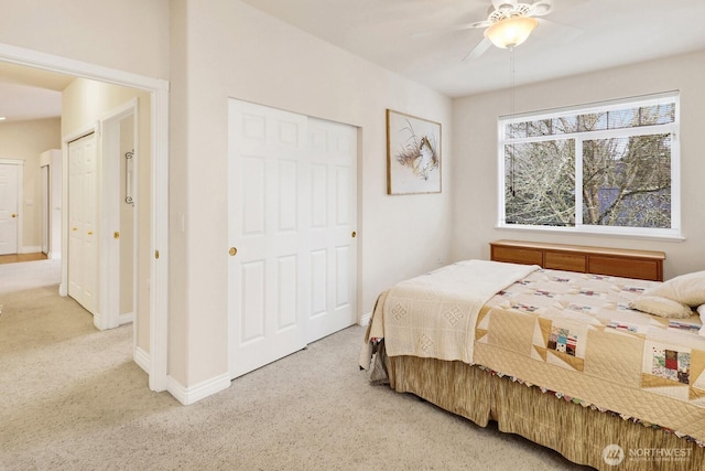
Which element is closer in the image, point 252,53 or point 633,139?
point 252,53

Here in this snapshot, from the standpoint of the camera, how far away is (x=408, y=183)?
4.19 m

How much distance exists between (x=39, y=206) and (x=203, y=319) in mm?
8104

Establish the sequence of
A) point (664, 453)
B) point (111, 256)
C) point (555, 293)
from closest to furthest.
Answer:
point (664, 453) < point (555, 293) < point (111, 256)

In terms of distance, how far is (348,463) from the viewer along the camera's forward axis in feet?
6.00

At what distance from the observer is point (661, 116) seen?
12.3ft

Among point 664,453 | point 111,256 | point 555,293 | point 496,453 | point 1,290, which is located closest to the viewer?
point 664,453

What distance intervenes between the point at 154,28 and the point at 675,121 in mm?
4501

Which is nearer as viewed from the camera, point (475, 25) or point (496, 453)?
point (496, 453)

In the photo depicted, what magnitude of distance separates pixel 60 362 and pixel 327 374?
207 centimetres

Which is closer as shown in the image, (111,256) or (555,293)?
(555,293)

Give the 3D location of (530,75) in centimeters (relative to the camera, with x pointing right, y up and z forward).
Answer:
(189, 170, 405)

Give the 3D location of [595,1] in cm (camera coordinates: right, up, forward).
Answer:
(162, 156, 255)

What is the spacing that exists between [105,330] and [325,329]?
2.10 meters

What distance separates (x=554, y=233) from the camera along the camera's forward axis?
4348 mm

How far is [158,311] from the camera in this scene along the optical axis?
2.47 metres

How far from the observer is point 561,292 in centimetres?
234

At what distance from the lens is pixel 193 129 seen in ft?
7.64

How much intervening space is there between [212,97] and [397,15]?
145cm

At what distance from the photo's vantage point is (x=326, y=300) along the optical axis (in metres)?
3.47

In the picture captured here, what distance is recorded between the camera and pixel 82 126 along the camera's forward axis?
13.0 ft

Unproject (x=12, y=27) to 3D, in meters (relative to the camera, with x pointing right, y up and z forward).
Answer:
(-1.65, 1.01, 1.86)

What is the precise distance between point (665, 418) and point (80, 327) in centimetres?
444
